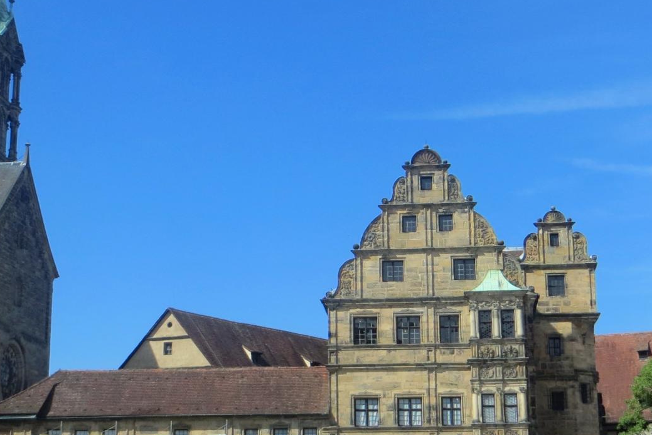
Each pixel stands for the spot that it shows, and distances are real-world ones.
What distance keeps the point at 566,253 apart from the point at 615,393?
1713 centimetres

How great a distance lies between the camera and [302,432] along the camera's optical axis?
146 feet

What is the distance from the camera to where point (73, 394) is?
46448 millimetres

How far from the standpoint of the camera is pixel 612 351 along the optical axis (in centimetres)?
6603

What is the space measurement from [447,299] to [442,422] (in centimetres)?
480

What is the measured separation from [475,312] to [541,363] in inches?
220

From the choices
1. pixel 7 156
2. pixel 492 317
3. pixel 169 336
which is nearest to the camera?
pixel 492 317

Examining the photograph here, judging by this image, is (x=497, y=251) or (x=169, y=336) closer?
(x=497, y=251)

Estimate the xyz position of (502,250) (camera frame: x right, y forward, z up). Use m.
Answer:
(6.85, 45.42, -1.31)

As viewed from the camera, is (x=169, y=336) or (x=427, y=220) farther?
(x=169, y=336)

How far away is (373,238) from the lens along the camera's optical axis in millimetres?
46254

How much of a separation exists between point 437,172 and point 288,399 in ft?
35.3

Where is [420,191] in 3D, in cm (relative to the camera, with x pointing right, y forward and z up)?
(374, 4650, 104)

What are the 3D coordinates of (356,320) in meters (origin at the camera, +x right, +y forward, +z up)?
(1.20, 45.57, -4.06)

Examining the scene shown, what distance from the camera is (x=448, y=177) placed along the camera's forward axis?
4641 centimetres

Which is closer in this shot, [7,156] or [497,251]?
[497,251]

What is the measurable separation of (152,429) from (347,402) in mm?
7764

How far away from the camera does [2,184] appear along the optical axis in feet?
168

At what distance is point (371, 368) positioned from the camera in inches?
1768

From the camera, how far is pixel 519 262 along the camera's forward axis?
49.7 meters

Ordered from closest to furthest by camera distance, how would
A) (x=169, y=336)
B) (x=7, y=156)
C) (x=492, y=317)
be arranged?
(x=492, y=317)
(x=169, y=336)
(x=7, y=156)

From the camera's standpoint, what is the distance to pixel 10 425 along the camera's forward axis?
4561 cm

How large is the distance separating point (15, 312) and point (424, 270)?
61.0ft
